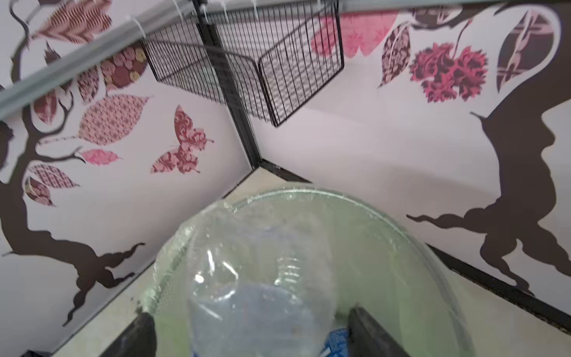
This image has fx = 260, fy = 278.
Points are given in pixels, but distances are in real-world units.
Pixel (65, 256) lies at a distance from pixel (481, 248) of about 82.4 cm.
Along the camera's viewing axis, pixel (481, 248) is 48.5 cm out.
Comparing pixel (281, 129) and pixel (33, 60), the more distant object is pixel (281, 129).
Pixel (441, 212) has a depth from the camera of 50.3 cm.
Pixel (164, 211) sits 68.2 cm from the camera.
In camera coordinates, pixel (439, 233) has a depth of 52.6 cm.
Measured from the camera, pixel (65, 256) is 54.0 cm away.
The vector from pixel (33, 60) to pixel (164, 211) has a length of 41.1 cm.
